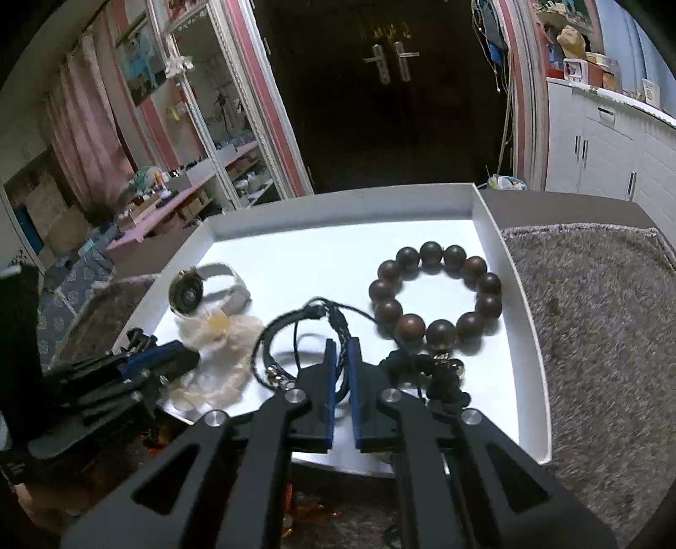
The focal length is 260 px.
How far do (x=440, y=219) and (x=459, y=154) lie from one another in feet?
4.99

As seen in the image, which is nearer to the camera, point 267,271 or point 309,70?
point 267,271

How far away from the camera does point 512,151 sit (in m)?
1.25

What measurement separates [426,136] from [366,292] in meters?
1.56

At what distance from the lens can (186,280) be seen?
21.3 centimetres

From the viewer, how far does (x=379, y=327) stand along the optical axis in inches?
6.74

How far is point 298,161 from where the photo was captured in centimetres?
160.2

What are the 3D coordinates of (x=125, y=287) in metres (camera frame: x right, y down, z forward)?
(-0.352, 0.017, 0.322)

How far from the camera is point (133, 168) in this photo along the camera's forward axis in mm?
1495

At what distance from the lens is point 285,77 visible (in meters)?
1.25

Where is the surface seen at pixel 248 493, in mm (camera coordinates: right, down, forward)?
(-20, 48, 40)

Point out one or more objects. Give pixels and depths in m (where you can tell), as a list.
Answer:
- black braided bracelet [262,351]
- white-strapped watch [186,294]: 0.215 m
- white tray [528,338]: 0.107 m
- dark wooden bead bracelet [431,254]
- grey shaggy mat [592,317]
- translucent white scrunchie [220,334]: 0.170 m

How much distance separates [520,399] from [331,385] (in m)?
0.11

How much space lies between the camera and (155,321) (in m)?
0.23

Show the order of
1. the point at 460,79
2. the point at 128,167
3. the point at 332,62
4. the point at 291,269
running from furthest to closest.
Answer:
the point at 128,167 > the point at 332,62 > the point at 460,79 > the point at 291,269

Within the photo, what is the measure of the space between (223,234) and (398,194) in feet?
0.75

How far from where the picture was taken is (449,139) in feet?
4.42

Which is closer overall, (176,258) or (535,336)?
(535,336)
